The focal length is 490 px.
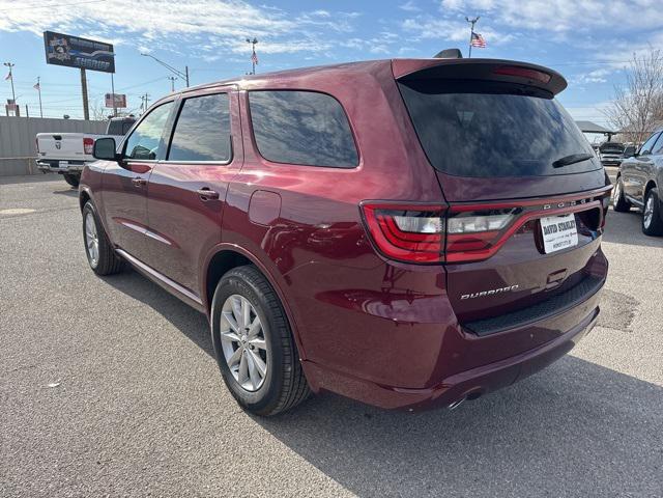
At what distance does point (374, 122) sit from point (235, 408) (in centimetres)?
178

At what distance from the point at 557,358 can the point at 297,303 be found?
4.34ft

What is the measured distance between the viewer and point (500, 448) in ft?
8.21

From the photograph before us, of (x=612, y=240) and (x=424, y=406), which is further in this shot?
(x=612, y=240)

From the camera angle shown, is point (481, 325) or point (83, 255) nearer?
point (481, 325)

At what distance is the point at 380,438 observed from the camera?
2576mm

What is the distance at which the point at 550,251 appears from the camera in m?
2.25

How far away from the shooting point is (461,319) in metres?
1.99

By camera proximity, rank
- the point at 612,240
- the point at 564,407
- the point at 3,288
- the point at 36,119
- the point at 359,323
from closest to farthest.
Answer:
the point at 359,323
the point at 564,407
the point at 3,288
the point at 612,240
the point at 36,119

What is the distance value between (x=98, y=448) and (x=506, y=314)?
2.06 m

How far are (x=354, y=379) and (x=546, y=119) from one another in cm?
160

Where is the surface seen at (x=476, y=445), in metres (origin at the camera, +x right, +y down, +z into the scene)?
(0.75, 1.01, 2.53)

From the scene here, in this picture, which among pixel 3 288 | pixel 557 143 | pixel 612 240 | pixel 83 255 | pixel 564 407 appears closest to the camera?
pixel 557 143

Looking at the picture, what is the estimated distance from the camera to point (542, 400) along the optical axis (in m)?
2.95

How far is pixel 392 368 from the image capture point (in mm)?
2002

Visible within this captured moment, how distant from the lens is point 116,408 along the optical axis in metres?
2.78

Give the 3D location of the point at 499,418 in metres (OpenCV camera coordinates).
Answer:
(0.95, 0.96, 2.76)

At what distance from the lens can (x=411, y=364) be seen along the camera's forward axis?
1.96 meters

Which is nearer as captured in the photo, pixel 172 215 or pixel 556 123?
pixel 556 123

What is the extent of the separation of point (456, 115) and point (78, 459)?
238 cm

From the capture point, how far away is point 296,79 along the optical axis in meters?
2.57

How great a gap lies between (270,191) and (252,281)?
0.47 m

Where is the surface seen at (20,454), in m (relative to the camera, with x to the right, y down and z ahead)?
(-1.51, 0.99, 2.37)
